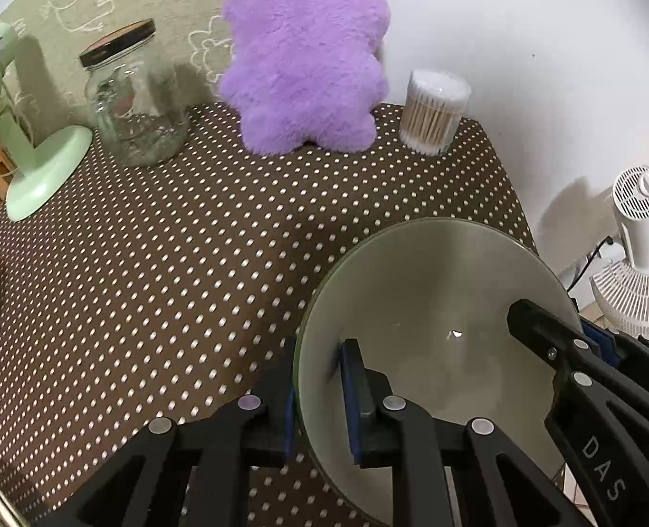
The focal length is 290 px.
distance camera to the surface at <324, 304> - 10 centimeters
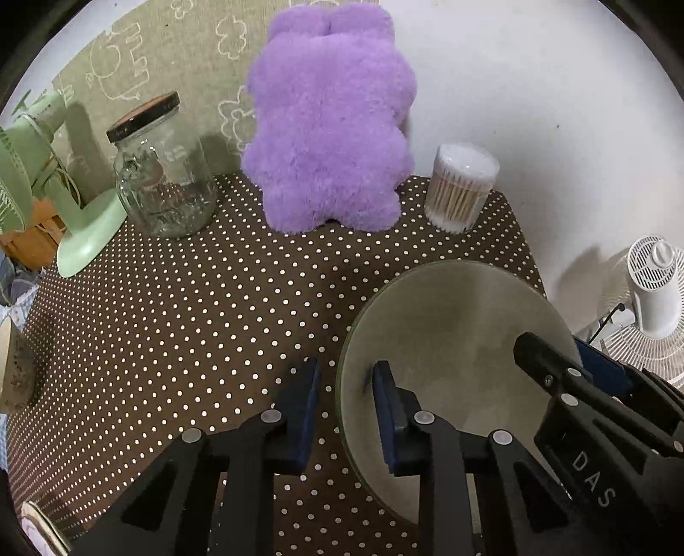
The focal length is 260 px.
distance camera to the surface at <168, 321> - 18 centimeters
